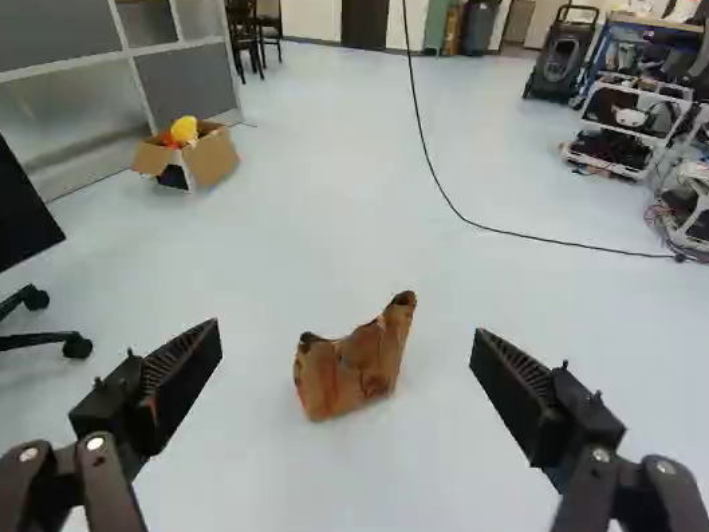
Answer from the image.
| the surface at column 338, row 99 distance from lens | 3.68 meters |
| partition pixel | column 52, row 14 |
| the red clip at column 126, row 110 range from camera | not in the image |
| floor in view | yes |
